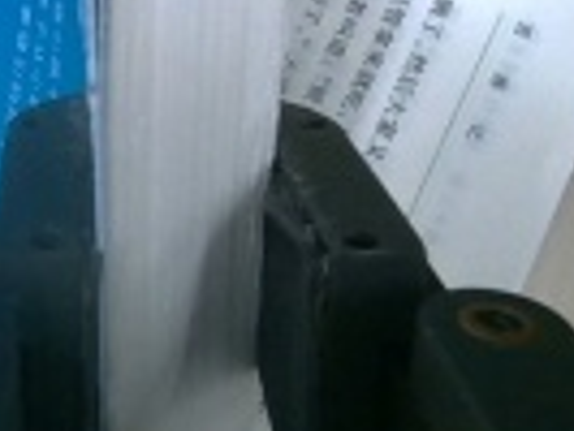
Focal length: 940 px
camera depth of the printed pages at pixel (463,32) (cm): 16.0
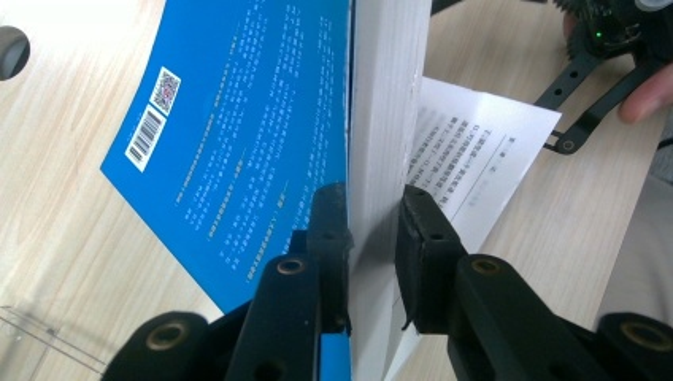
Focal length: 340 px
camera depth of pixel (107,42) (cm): 28.9
